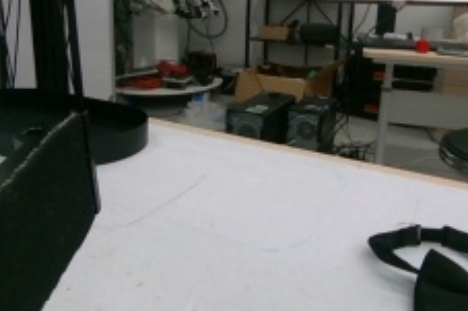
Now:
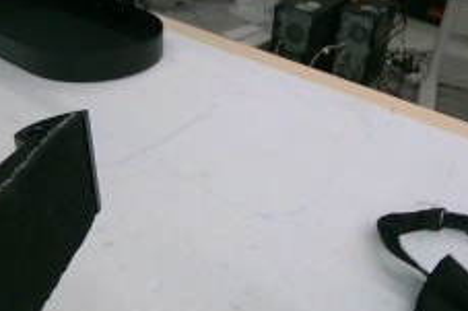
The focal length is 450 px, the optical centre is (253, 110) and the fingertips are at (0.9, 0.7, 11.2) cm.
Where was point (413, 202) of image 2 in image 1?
[394, 224]
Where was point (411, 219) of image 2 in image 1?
[395, 237]
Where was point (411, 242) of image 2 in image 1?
[399, 253]
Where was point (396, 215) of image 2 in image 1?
[382, 234]
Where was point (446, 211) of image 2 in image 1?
[421, 227]
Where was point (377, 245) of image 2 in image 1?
[372, 260]
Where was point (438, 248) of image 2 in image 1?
[421, 256]
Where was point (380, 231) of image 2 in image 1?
[372, 247]
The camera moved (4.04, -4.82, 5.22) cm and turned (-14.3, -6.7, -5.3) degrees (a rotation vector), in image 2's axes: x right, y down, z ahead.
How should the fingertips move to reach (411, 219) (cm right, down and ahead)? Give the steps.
In image 1: (395, 237)
Lens distortion: small
Corrected for the turn = (395, 237) rotated by (14.3, 6.7, 5.3) degrees = (441, 139)
Disparity in y = 139 - 219 = -80 px
Pixels from centre = 139 - 110 = 29 px
Depth = (focal length · move down - pixels from centre · move ahead) / disparity = (450 · (-4.82) - 29 · 5.22) / (-80) = (-2169 - 151.38) / (-80) = -2320.38 / (-80) = 29.0 cm
Right of the camera = (x - centre x) · depth / focal length = (411 - 253) · 29.0 / 450 = 10.2 cm
Down from the camera = (y - centre y) · depth / focal length = (219 - 110) · 29.0 / 450 = 7.0 cm
Offset = (right, down, depth) - fingertips = (10.2, 7.0, 29.0) - (0.9, 0.7, 11.2) = (9.3, 6.3, 17.8) cm
Between the fingers? no
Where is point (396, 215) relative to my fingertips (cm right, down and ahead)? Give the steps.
In image 1: (382, 234)
Lens distortion: small
Corrected for the turn = (382, 234) rotated by (14.3, 6.7, 5.3) degrees = (428, 135)
Disparity in y = 135 - 215 = -80 px
Pixels from centre = 135 - 110 = 25 px
Depth = (focal length · move down - pixels from centre · move ahead) / disparity = (450 · (-4.82) - 25 · 5.22) / (-80) = (-2169 - 130.5) / (-80) = -2299.5 / (-80) = 28.7 cm
Right of the camera = (x - centre x) · depth / focal length = (396 - 253) · 28.7 / 450 = 9.1 cm
Down from the camera = (y - centre y) · depth / focal length = (215 - 110) · 28.7 / 450 = 6.7 cm
Offset = (right, down, depth) - fingertips = (9.1, 6.7, 28.7) - (0.9, 0.7, 11.2) = (8.2, 6.0, 17.5) cm
Between the fingers? no
